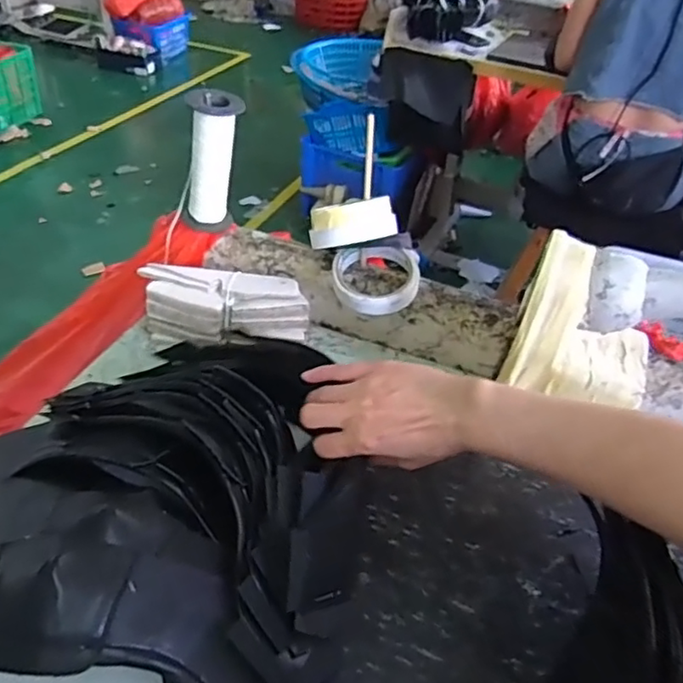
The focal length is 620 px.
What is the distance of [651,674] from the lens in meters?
0.37

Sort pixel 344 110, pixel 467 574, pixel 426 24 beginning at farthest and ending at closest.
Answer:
1. pixel 344 110
2. pixel 426 24
3. pixel 467 574

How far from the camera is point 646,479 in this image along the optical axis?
13.70 inches

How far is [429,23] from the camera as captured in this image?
1958mm

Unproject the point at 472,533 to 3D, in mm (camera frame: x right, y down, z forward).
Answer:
(111, 161, 525)

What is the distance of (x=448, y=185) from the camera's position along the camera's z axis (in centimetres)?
276.3

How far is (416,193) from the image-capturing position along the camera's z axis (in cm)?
272.2

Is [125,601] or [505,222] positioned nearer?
[125,601]

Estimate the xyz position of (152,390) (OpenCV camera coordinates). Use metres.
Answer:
(-0.161, 0.042, 0.533)

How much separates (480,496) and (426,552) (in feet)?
0.26

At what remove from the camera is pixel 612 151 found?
1.65m

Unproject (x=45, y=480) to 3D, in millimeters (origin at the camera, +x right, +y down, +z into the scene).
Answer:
(-239, 112, 504)

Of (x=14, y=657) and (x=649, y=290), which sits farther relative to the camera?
(x=649, y=290)

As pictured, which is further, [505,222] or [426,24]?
[505,222]

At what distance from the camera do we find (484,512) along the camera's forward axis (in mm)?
541

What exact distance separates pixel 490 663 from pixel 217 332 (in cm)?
41.0

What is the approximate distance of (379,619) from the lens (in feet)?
1.52

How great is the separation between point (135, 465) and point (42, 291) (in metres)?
1.75

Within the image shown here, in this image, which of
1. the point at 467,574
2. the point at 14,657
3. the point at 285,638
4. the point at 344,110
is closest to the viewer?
the point at 14,657

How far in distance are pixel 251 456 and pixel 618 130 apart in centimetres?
156.1

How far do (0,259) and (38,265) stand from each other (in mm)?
141

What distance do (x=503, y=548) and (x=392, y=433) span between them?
15.4cm

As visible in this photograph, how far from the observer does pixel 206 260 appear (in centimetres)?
76.8
